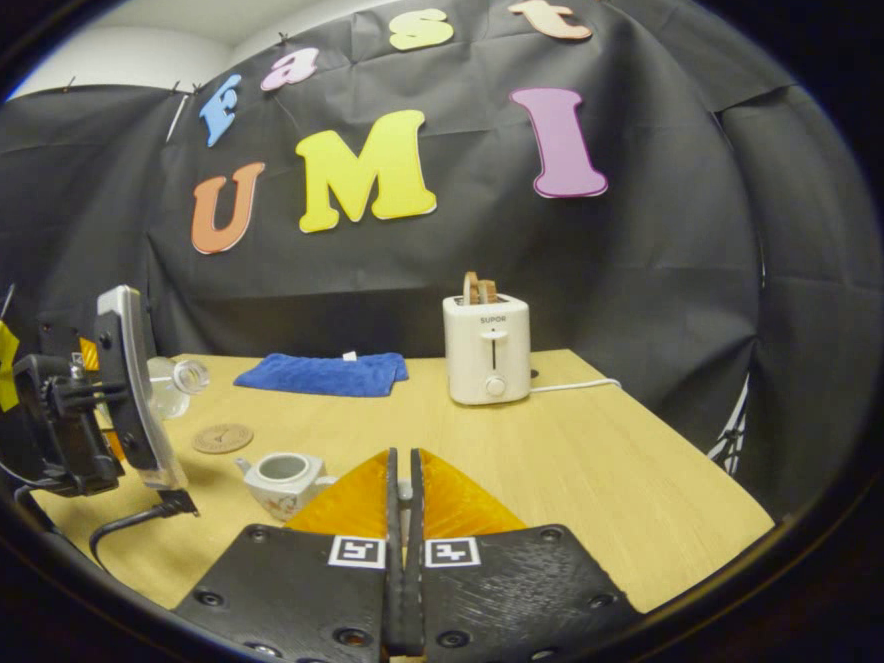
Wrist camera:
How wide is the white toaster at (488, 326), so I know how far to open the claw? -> 4.9 inches.
